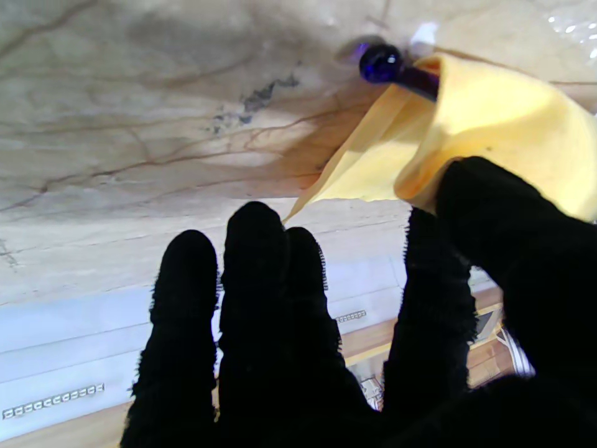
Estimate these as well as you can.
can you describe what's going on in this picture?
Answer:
black gripper fingers are reaching over a shiny, veined surface that looks like marble. a soft piece of fabric is bunched up by the fingers, with a dark blue glassy object with a rounded end poking out of it. a pale floor or wall area with some wood-toned parts shows in the background.
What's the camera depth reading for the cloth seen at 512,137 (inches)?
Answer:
3.8 inches
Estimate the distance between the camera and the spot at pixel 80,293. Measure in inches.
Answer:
13.5 inches
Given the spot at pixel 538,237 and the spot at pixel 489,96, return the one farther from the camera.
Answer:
the spot at pixel 489,96
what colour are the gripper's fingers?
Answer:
the fingers are black.
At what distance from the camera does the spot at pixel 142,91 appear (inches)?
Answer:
3.3 inches
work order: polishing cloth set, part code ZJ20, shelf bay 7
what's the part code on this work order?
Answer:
the part code is ZJ20.
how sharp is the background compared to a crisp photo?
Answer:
a bit soft and grainy
